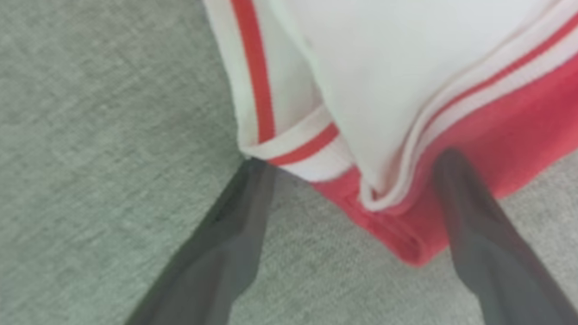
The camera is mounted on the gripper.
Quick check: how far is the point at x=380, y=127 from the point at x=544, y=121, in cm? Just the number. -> 3.9
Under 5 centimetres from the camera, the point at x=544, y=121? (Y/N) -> N.
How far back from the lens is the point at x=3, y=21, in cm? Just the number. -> 8.5
